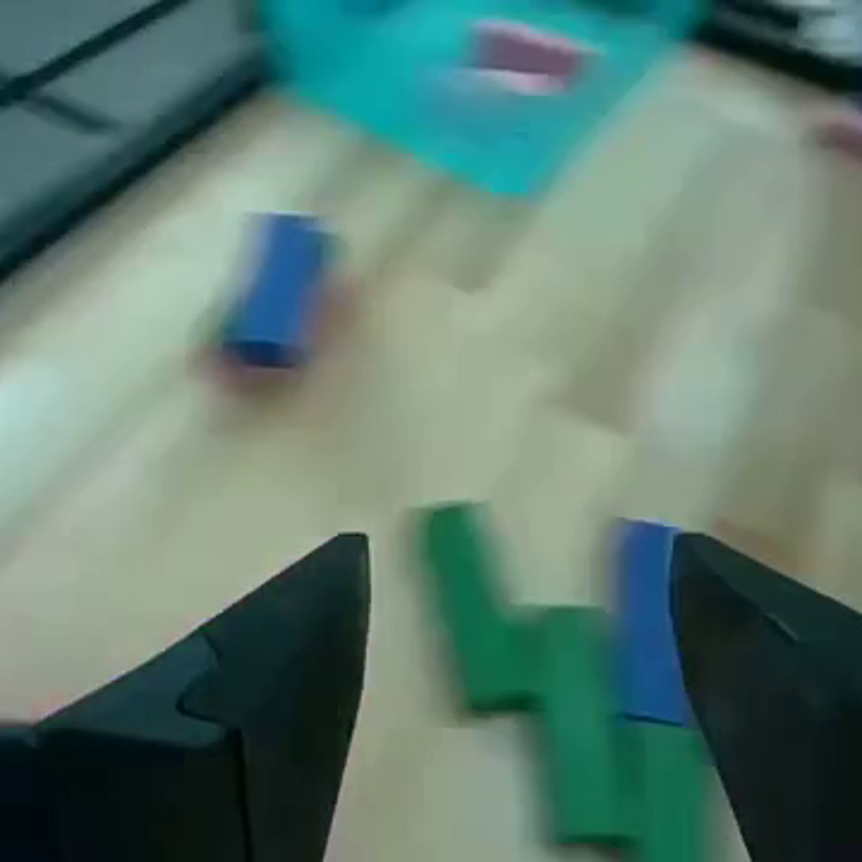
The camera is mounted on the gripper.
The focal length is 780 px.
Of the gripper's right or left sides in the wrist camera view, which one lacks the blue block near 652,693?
left
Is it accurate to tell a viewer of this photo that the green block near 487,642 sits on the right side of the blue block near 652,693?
no
